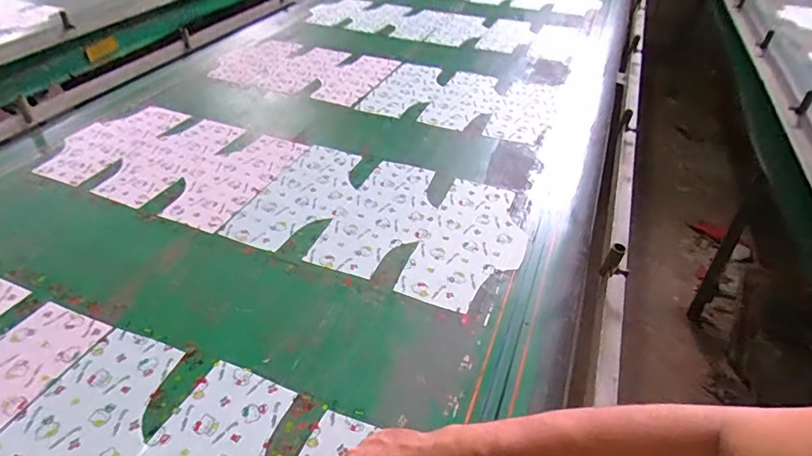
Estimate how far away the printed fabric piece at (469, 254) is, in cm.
85.0
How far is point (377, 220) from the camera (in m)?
0.899
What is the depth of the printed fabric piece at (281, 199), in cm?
94.5
